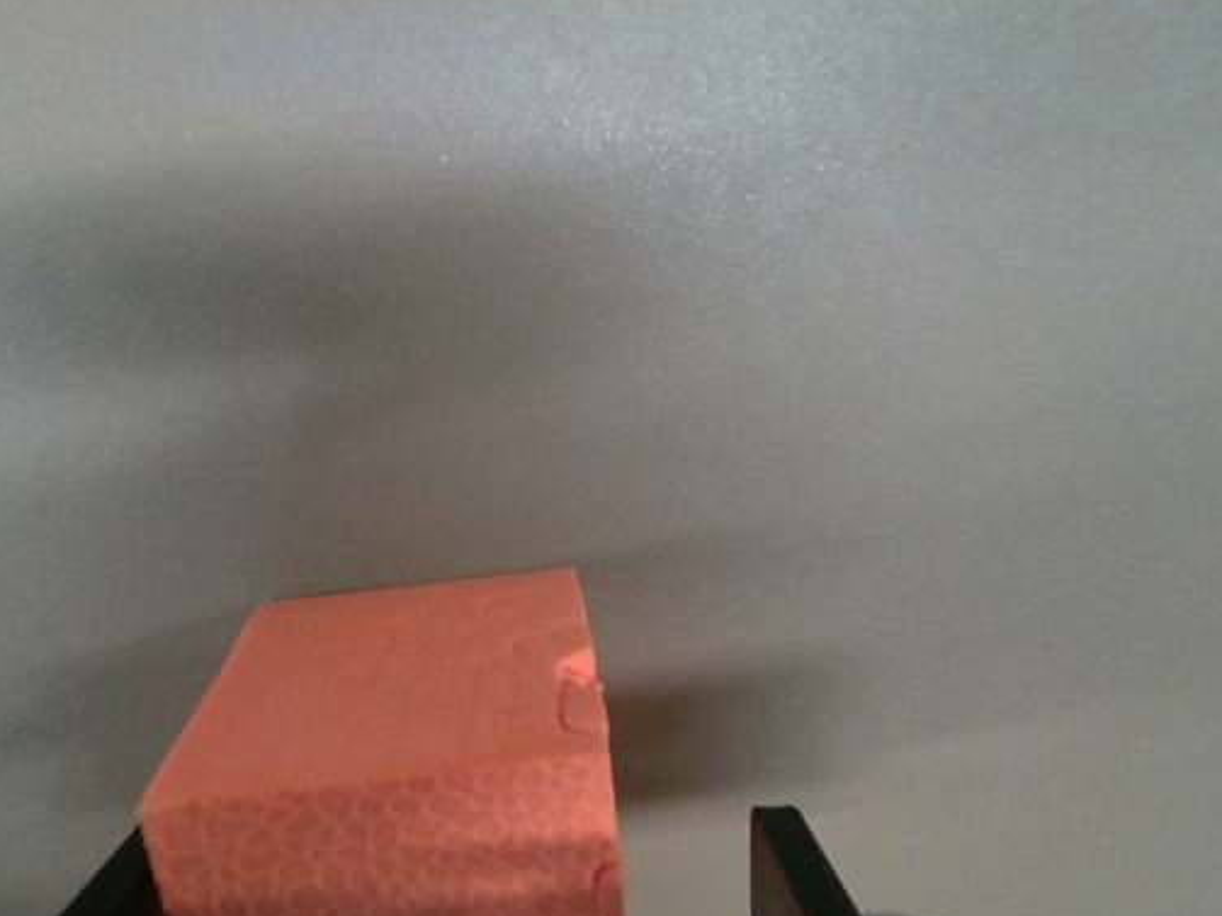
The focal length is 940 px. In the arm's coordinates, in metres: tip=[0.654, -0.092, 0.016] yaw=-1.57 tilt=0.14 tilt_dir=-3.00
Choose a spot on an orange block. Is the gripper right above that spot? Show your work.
Orange block: pixel (382, 827)
Spot straight below the gripper: (476, 827)
Offset right in the picture ≈ -0.009 m
Offset up in the picture ≈ 0.032 m
Picture right, in the arm's axes = (cos(yaw), sin(yaw)) = (cos(-1.57), sin(-1.57)) = (0.001, -1.000)
Picture up, in the arm's axes = (-sin(yaw), cos(yaw)) = (1.000, 0.001)
Move = offset right · picture right + offset up · picture up = -0.009 · (0.001, -1.000) + 0.032 · (1.000, 0.001) = (0.032, 0.009) m
New position = tip + move = (0.654, -0.092) + (0.032, 0.009) = (0.686, -0.083) m
Distance to move = √(0.032² + 0.009²) = 0.033 m
Lined up (within 0.02 m)? 0.033 ≥ 0.02, so no
